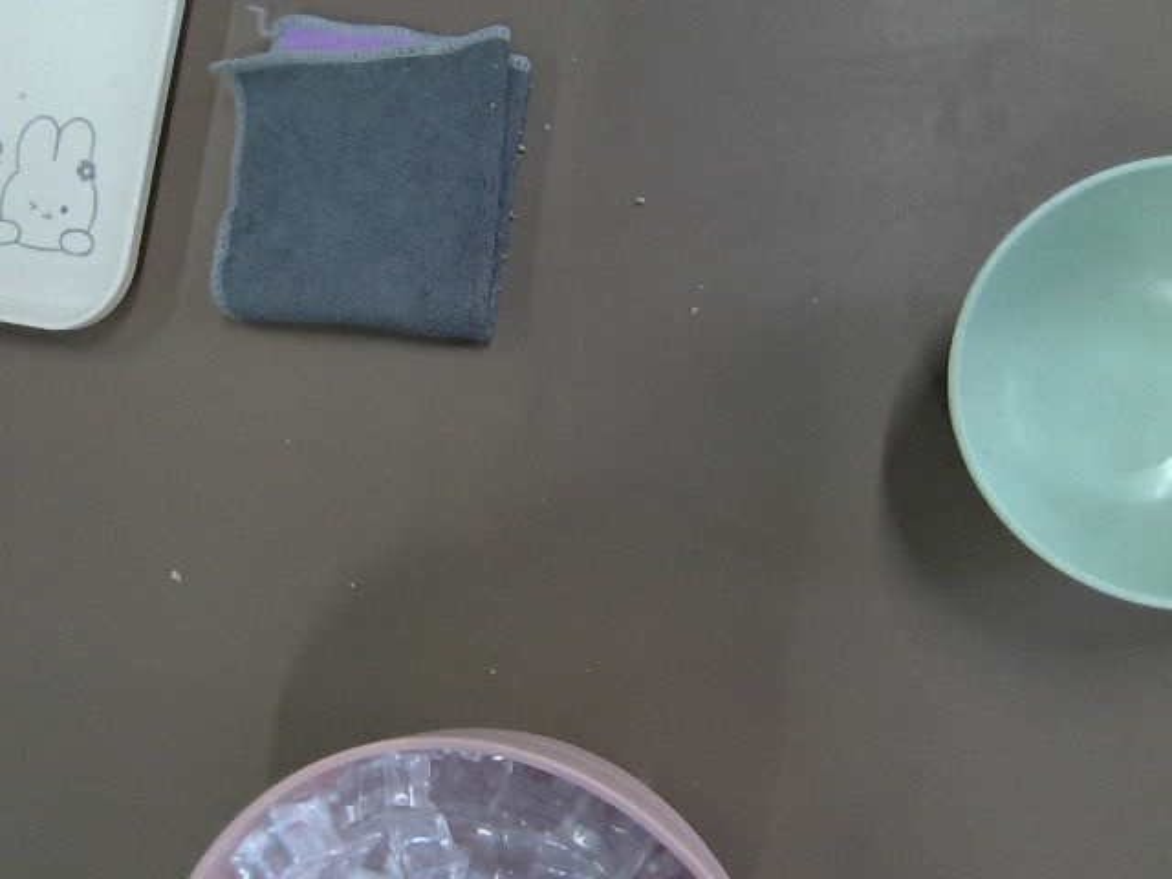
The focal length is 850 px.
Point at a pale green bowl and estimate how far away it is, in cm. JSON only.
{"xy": [1059, 365], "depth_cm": 30.0}
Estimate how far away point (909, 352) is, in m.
0.319
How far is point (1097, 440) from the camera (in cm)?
29.9
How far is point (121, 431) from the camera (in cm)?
38.3
